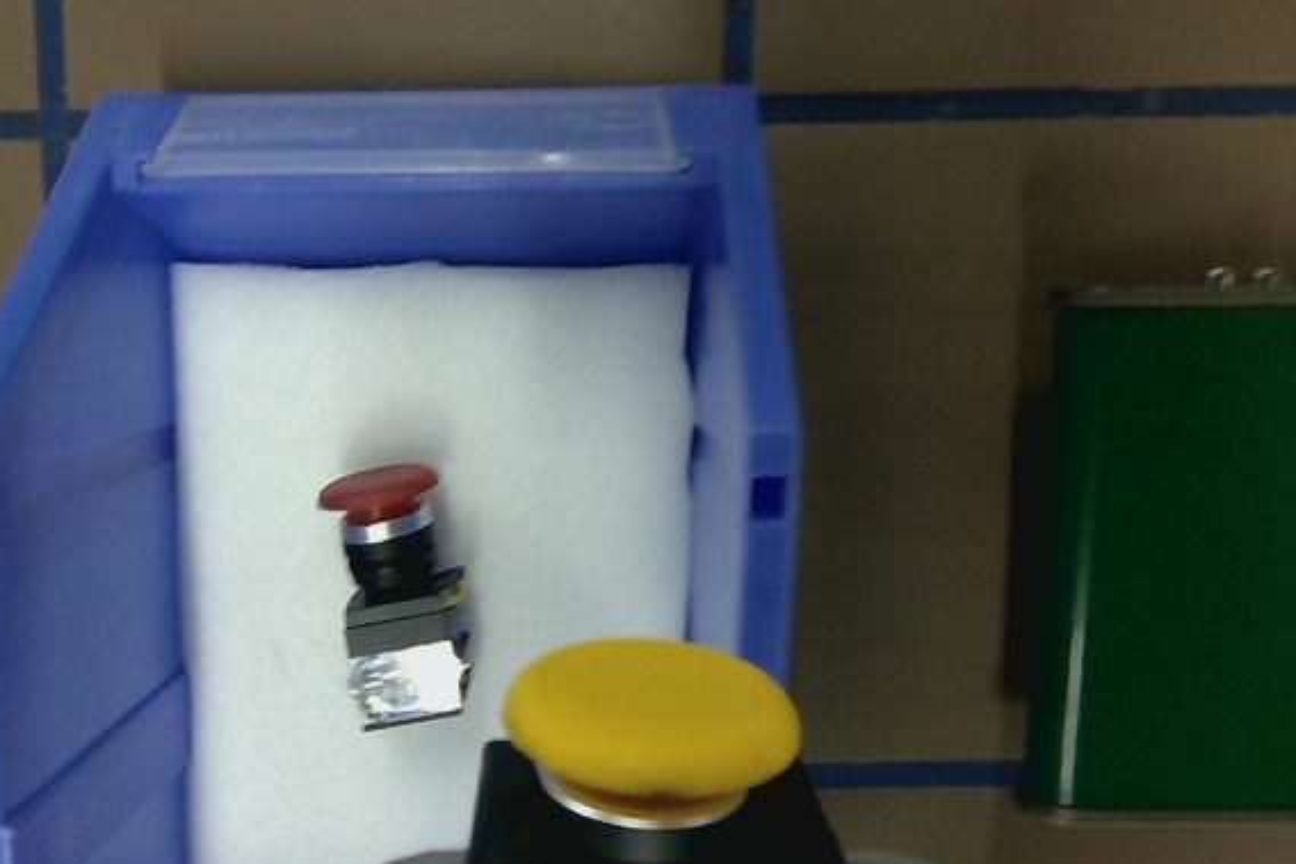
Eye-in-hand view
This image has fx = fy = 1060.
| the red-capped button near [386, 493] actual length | 3.6 cm. |
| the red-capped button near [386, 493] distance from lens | 31.6 cm. |
